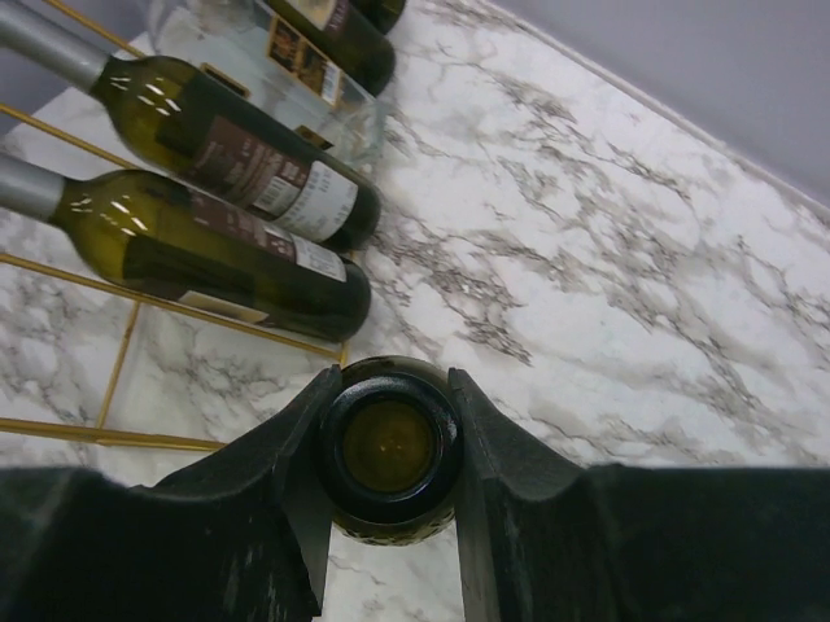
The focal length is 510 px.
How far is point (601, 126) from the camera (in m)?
0.547
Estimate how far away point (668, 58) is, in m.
0.529
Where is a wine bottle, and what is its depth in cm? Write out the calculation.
Location: (391, 450)
Edge pixels: (389, 357), (389, 543)
Apparent size = 543 - 357 = 186 px
Actual size: about 4.6 cm
Depth = focal length * actual size / apparent size = 510 * 4.6 / 186 = 12.6 cm
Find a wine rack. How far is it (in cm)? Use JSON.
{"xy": [179, 441], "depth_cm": 41.8}
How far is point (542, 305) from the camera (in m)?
0.475
